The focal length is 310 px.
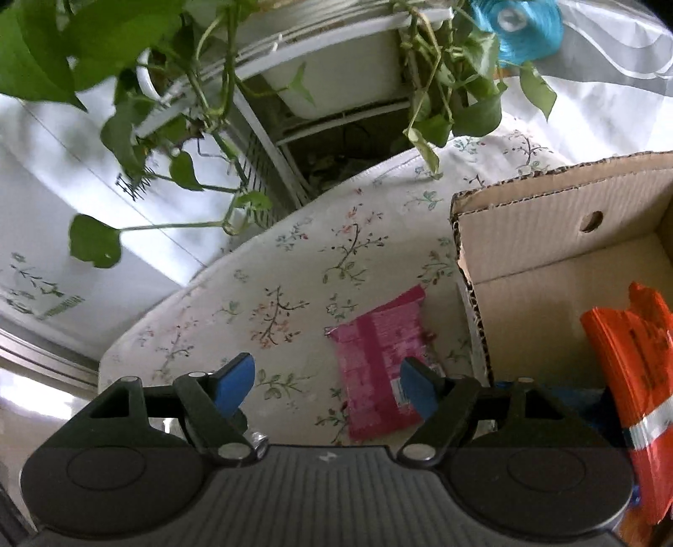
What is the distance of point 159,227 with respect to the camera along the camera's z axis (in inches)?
10.93

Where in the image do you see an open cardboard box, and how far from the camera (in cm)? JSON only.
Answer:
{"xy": [526, 235], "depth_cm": 14.1}

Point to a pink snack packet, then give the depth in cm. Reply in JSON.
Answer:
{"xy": [376, 365], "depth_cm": 18.3}

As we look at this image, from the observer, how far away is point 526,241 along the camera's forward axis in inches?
5.70

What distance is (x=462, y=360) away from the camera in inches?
7.03

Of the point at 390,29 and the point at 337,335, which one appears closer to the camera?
the point at 390,29

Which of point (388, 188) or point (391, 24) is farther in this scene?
point (388, 188)

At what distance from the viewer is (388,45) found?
0.328 m

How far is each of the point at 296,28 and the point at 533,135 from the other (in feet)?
0.825

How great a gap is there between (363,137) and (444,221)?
482 millimetres

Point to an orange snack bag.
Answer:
(630, 357)

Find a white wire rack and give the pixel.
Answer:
(270, 168)

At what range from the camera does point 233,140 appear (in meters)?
0.448

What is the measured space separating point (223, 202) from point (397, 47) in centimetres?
32.9

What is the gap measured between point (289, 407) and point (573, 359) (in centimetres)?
19.0

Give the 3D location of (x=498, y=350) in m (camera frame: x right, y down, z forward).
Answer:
(0.100, 0.036, 0.160)

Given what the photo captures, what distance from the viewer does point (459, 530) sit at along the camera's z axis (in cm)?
3.4

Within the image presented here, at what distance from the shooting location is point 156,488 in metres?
0.041

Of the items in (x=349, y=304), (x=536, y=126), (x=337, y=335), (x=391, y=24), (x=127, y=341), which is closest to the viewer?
(x=391, y=24)

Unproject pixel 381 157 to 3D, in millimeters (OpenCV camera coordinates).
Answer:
(122, -290, 647)

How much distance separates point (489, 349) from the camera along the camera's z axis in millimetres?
162
